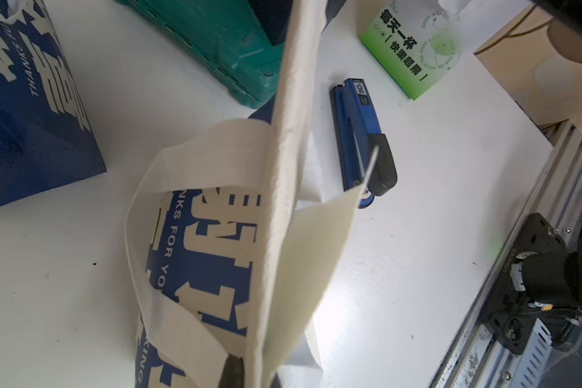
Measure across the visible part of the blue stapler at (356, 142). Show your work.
Real size ≈ 6.0 cm
Opposite edges: (337, 146), (386, 138)
Size in pixels = √((386 − 337)² + (146 − 138)²) = 50 px
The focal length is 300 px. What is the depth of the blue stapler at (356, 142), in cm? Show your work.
Distance from the camera = focal length × real size / size in pixels = 300 × 6.0 / 50 = 36.0 cm
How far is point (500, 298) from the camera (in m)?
0.399
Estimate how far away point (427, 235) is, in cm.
40.1
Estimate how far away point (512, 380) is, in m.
0.383
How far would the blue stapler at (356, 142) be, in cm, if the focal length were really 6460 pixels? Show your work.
Distance from the camera = focal length × real size / size in pixels = 6460 × 6.0 / 50 = 775.2 cm
